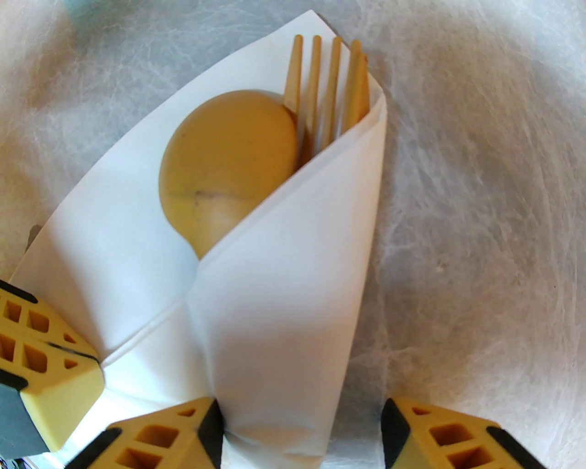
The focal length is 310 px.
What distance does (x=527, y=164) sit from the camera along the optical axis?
0.080m

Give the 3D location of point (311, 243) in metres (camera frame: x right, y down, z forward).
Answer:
(0.004, -0.002, 0.071)

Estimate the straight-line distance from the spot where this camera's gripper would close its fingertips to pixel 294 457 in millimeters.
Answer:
19

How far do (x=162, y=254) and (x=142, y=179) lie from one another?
0.025 meters

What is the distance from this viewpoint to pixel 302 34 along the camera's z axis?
0.079m

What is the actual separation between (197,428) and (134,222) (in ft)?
0.212

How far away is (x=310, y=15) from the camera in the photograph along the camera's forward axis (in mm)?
78

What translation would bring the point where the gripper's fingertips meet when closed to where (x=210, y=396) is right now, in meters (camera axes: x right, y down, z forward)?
(-0.031, 0.000, 0.002)

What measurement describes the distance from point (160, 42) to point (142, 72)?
1.3 cm

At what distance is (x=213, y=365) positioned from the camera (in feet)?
0.261

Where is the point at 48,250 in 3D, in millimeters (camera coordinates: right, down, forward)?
(-100, -1, 91)

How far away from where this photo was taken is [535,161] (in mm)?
79

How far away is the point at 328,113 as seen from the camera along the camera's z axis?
77 mm

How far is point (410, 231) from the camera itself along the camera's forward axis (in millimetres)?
84

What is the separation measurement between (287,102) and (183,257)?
0.178 ft

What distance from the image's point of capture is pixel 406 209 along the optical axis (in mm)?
84

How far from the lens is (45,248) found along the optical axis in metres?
0.091

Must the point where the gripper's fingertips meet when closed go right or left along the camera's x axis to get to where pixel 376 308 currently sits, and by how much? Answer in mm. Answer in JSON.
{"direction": "right", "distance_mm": 21}

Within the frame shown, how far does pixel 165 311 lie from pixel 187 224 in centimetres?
3.6

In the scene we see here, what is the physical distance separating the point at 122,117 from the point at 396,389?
0.131 metres

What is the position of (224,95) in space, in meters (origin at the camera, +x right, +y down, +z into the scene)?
(-0.019, -0.042, 0.072)
